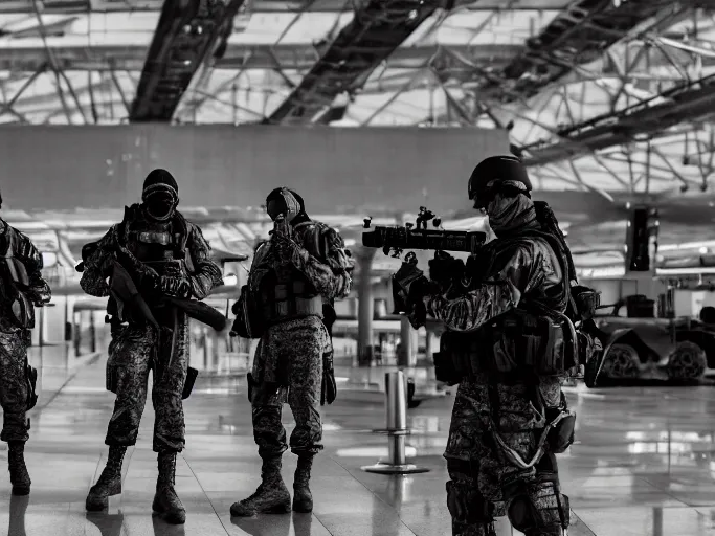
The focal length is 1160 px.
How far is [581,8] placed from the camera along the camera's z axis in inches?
701

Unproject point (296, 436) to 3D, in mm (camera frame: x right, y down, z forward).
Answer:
(-370, 1023, 7037)

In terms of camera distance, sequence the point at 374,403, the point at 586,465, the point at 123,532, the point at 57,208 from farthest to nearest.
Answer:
the point at 57,208, the point at 374,403, the point at 586,465, the point at 123,532

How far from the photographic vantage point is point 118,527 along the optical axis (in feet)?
21.6

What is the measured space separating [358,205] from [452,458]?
50.8 feet

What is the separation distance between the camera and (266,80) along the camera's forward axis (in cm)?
1990

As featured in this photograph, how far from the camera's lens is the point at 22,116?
19.8 meters

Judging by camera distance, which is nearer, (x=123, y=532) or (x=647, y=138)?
(x=123, y=532)

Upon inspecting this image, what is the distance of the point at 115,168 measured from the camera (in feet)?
64.7

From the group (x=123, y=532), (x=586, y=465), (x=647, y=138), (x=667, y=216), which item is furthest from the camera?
(x=667, y=216)

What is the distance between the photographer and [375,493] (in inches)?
314

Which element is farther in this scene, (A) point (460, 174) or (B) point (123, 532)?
(A) point (460, 174)

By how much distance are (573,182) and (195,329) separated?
22255mm

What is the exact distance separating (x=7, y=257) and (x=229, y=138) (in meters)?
12.5

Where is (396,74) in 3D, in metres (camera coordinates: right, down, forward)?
(0.67, -3.33, 19.90)

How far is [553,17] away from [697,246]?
16.6 metres

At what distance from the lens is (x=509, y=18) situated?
18348mm

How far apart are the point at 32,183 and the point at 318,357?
44.1ft

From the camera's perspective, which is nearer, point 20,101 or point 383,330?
point 20,101

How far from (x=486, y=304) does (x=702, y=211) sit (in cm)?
2509

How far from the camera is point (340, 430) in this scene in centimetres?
1244

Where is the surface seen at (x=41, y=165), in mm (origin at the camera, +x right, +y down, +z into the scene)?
(-5292, -1708, 19370)

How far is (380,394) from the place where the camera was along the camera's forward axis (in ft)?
61.0
